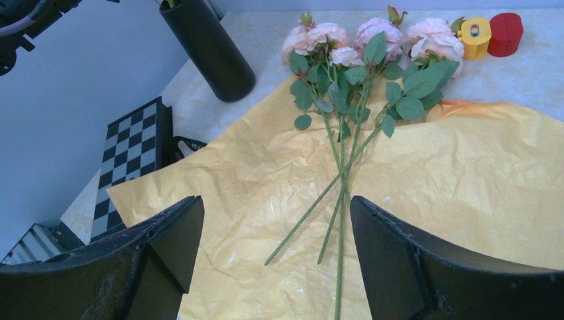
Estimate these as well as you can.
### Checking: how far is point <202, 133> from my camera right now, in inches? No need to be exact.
24

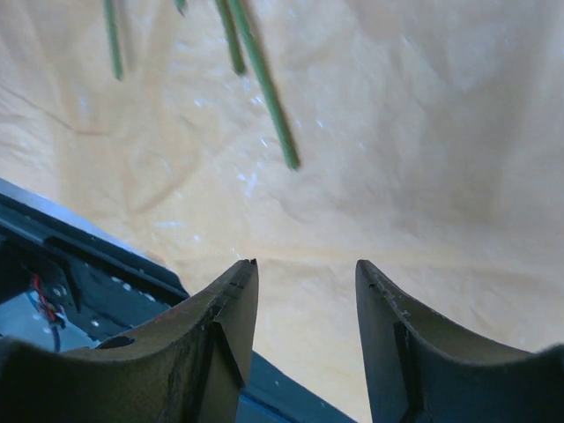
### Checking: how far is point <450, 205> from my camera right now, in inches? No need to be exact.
6

